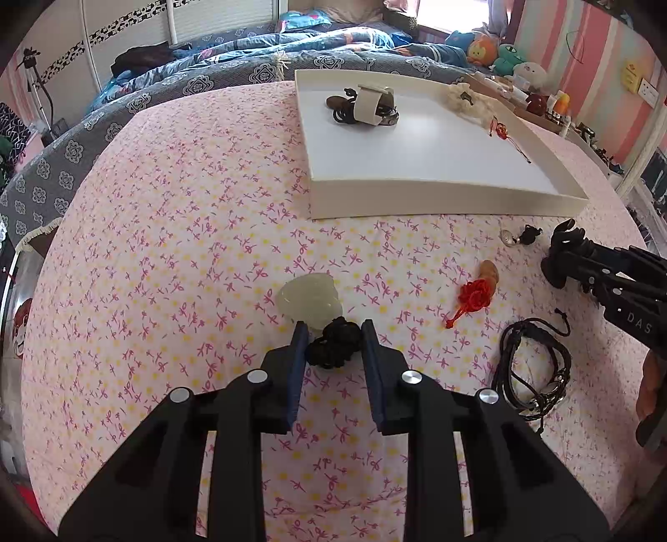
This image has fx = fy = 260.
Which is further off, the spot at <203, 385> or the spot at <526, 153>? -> The spot at <526, 153>
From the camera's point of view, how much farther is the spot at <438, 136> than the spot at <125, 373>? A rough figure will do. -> 14 cm
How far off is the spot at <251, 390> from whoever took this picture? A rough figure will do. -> 7 cm
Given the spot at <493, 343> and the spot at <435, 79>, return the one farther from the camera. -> The spot at <435, 79>
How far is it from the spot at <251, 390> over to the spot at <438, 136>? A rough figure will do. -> 29 cm
